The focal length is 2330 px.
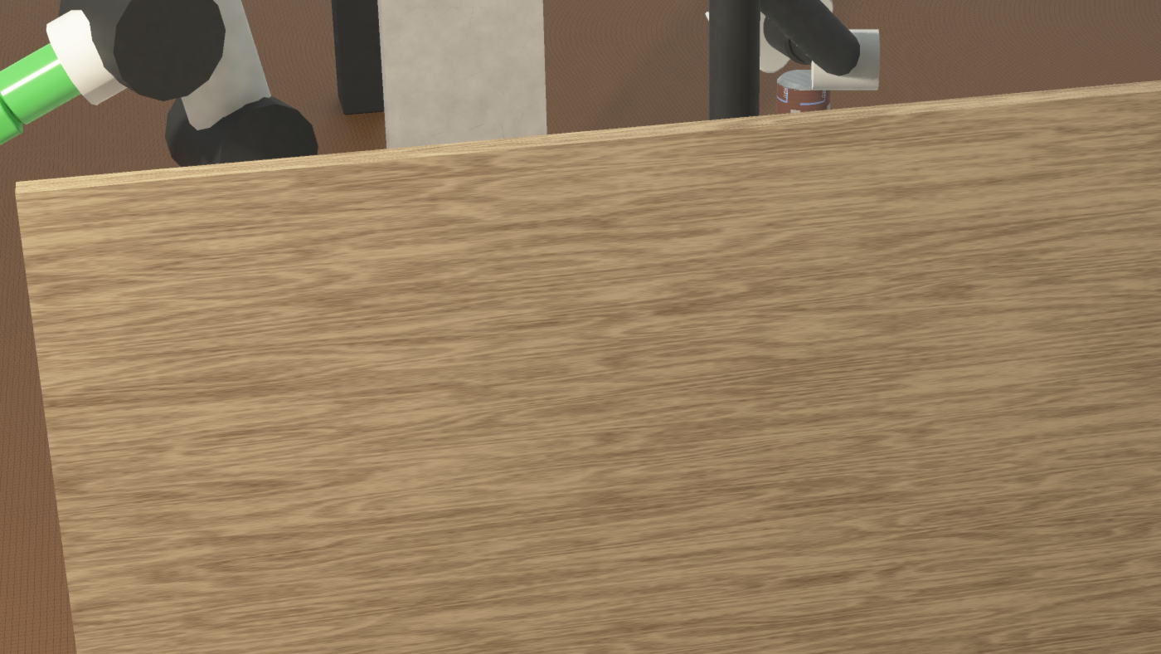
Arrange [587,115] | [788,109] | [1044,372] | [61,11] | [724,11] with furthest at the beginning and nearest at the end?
[587,115] > [788,109] > [61,11] > [724,11] > [1044,372]

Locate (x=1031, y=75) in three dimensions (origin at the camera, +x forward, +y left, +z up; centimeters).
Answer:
(553.0, -106.8, 59.5)

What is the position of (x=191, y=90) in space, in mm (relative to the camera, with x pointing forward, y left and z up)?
(2012, 335, 204)

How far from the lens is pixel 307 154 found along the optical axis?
7.255 feet

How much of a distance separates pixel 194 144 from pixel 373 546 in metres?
0.751

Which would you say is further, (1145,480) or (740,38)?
(740,38)

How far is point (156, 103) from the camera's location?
5.494m

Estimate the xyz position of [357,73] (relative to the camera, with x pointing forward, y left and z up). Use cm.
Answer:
(535.0, 51.2, 58.1)

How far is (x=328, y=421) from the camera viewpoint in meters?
1.511

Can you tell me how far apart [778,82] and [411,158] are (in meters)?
0.930

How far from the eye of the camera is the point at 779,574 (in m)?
1.627

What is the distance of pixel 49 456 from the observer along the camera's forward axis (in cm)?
389.1

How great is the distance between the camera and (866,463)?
63.10 inches

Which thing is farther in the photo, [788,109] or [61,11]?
[788,109]

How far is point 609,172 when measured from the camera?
1476 millimetres

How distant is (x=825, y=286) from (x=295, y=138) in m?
0.800

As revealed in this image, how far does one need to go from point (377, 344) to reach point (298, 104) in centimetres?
403.6

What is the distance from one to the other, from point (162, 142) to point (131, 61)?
3336mm

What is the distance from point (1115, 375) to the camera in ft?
5.289

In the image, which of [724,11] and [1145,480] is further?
[724,11]

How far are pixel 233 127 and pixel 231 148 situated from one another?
20mm

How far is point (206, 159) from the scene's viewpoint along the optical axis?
7.149 feet

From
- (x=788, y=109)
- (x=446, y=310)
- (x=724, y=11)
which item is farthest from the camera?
(x=788, y=109)
